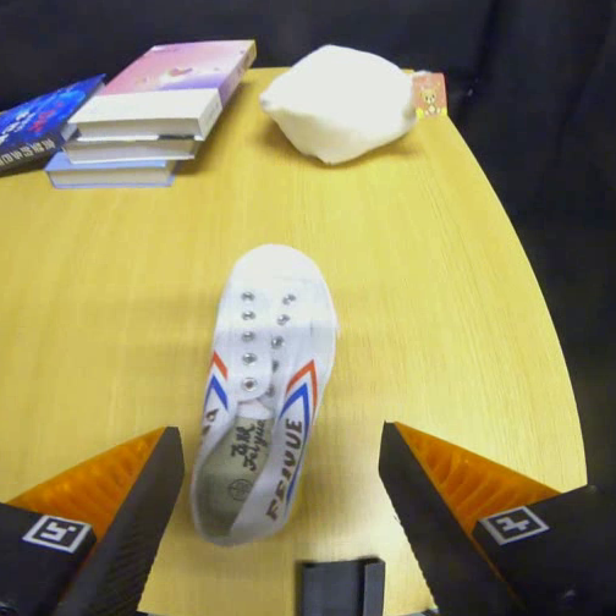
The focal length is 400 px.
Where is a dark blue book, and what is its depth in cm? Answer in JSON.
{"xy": [22, 131], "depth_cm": 43.7}
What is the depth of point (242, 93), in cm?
55.8
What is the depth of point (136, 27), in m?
0.576
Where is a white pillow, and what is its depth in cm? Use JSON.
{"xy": [341, 103], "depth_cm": 36.3}
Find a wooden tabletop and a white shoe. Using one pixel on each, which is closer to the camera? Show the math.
Wooden tabletop: pixel (77, 309), depth ≈ 33.3 cm
White shoe: pixel (263, 394), depth ≈ 22.8 cm
Compare the depths: 22.8 < 33.3
Closer to the camera: white shoe
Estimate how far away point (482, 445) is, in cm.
23.3
